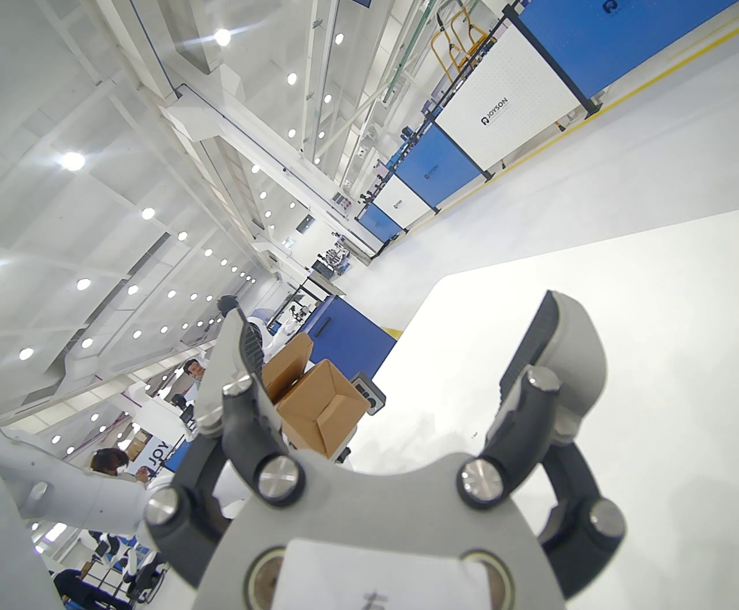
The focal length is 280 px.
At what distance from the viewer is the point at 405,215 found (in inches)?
238.53

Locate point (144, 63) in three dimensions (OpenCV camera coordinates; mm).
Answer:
(-2273, -2165, 2372)

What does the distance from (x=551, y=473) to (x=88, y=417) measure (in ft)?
27.684

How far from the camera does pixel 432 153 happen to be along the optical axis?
14.541 ft

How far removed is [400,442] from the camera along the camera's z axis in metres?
0.557

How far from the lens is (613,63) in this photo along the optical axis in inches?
90.76

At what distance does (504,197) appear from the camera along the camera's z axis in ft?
10.302

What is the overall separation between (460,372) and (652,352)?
0.991ft

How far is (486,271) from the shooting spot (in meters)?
0.749

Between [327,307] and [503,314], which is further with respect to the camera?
[327,307]

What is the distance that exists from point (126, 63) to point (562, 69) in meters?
4.345

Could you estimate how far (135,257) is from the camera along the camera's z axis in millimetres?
4635

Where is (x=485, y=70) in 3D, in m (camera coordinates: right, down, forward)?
(1.125, -2.408, 2.961)

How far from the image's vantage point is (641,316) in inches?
13.70

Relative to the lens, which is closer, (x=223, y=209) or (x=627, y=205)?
(x=627, y=205)

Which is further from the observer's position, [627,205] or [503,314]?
[627,205]

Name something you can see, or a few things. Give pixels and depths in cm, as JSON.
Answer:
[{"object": "carton", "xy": [314, 404], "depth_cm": 31.2}]

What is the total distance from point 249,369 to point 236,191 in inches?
247.76
